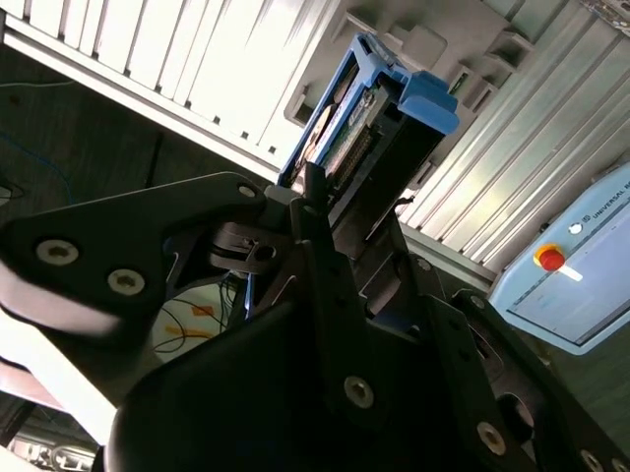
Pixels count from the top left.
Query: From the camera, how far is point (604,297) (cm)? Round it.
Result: 57 cm
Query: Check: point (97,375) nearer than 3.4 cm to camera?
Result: No
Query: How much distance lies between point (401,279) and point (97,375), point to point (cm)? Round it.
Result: 9 cm
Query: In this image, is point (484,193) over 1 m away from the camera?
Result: No
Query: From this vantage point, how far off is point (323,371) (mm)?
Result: 68 mm
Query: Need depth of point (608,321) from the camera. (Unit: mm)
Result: 601 mm
